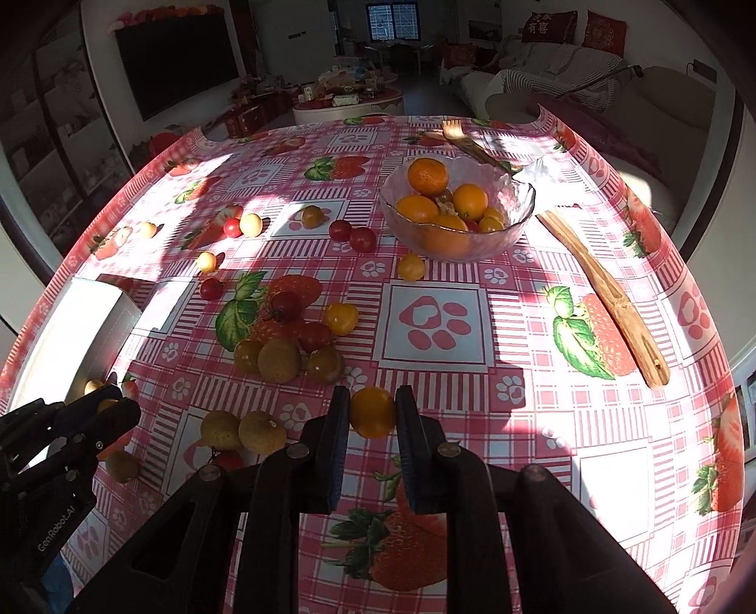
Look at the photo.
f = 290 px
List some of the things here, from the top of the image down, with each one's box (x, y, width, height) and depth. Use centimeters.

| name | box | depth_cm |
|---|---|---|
| clear glass bowl | [379, 154, 156, 109] | 21.4 |
| red cherry tomato | [223, 217, 19, 22] | 26.6 |
| red cherry tomato | [329, 220, 23, 22] | 23.8 |
| red cherry tomato | [349, 227, 28, 26] | 22.5 |
| red cherry tomato | [199, 277, 25, 23] | 21.7 |
| red cherry tomato | [270, 291, 33, 32] | 19.2 |
| yellow cherry tomato | [326, 303, 33, 33] | 18.0 |
| red cherry tomato | [299, 322, 34, 32] | 17.4 |

